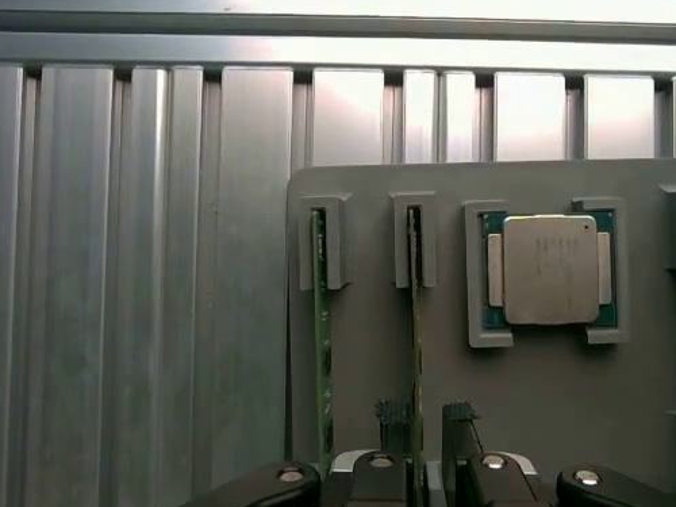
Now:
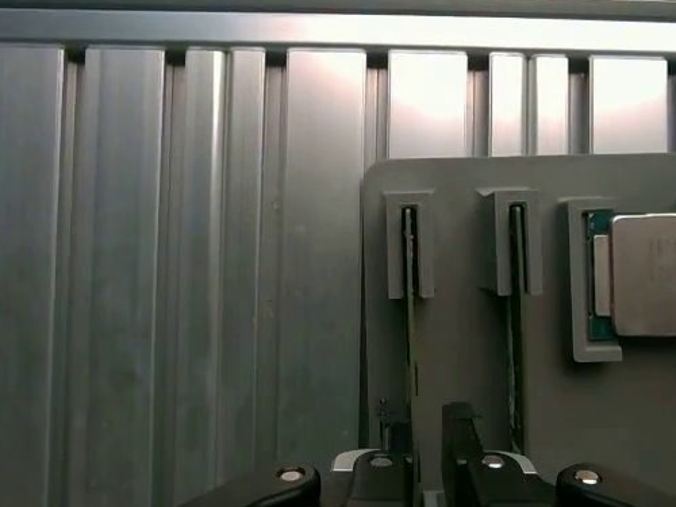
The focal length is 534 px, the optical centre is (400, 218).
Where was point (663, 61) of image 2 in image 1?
[561, 77]
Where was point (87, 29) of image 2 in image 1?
[44, 49]
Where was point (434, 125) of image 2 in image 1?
[353, 135]
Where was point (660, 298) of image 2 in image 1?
[546, 289]
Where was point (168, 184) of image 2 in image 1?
[116, 189]
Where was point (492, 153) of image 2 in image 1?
[405, 160]
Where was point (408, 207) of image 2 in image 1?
[317, 209]
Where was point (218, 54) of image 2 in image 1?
[161, 72]
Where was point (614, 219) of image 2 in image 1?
[506, 220]
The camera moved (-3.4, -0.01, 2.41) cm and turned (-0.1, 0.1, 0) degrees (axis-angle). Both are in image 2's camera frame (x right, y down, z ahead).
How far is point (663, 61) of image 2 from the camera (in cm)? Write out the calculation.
Match in image 1: (561, 77)
Lens distortion: small
With the camera's turn undone = (561, 77) rotated by (0.1, -0.1, 0) degrees = (560, 76)
Disparity in x = 560 − 663 = -103 px
Pixels from centre = 560 − 400 = 160 px
Depth = (focal length × move right − pixels from centre × move ahead) / disparity = (534 × (-3.4) − 160 × 2.41) / (-103) = (-1815.6 − 385.6) / (-103) = -2201.2 / (-103) = 21.4 cm
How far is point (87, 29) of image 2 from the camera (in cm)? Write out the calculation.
Match in image 1: (44, 49)
Lens distortion: small
With the camera's turn undone = (44, 49) rotated by (0.1, -0.1, 0) degrees = (42, 48)
Disparity in x = 42 − 87 = -45 px
Pixels from centre = 42 − 400 = -358 px
Depth = (focal length × move right − pixels from centre × move ahead) / disparity = (534 × (-3.4) − (-358) × 2.41) / (-45) = (-1815.6 − (-862.78)) / (-45) = -952.82 / (-45) = 21.2 cm
